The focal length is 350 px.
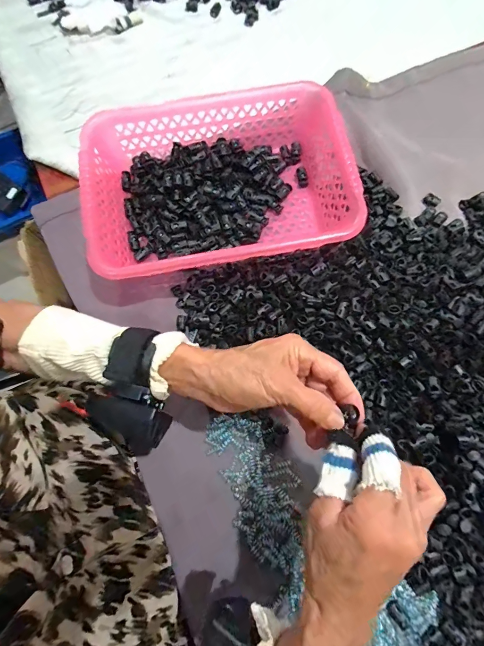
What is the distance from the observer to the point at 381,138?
0.480 meters

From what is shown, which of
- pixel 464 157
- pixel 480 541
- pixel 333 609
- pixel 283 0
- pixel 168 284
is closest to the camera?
pixel 333 609

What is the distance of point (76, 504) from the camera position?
31.2 centimetres

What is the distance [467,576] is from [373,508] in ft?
0.731

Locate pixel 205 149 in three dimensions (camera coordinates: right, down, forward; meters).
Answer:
(-0.048, -0.230, 0.463)

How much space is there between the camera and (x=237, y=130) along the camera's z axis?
46.5cm

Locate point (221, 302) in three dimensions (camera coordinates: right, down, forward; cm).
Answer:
(-2.5, -2.4, 41.6)

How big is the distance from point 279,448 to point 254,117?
1.356 ft

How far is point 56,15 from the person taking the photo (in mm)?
573

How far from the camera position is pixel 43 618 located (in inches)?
8.79

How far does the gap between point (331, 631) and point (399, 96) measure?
0.614m

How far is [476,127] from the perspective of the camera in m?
0.502

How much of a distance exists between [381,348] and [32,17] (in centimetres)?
75.9

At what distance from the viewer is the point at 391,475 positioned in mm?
212

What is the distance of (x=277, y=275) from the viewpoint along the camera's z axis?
0.418 m

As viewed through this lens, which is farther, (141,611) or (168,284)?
(168,284)

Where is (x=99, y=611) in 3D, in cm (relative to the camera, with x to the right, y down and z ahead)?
(-11.5, 23.2, 28.0)

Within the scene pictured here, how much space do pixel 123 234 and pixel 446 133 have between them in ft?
1.547

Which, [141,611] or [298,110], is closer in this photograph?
[141,611]

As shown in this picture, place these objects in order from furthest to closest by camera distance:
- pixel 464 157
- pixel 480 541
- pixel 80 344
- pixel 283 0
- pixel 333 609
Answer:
pixel 283 0
pixel 464 157
pixel 480 541
pixel 80 344
pixel 333 609

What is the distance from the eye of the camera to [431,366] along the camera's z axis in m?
0.373

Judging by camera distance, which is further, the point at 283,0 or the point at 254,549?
the point at 283,0
